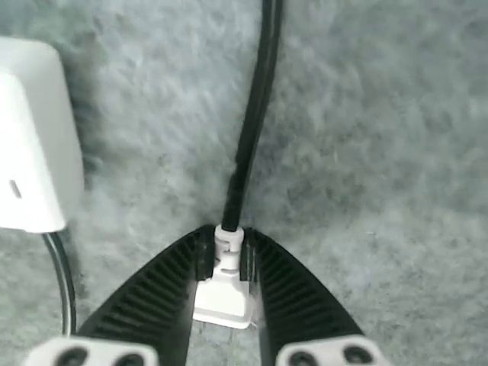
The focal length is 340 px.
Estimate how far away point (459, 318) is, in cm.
14.0
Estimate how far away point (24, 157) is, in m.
0.082
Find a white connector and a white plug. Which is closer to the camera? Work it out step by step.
White connector: at (223, 300), depth ≈ 12.6 cm
White plug: at (41, 167), depth ≈ 8.5 cm
Depths: 8.5 < 12.6
Closer to the camera: white plug
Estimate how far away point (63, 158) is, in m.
0.092
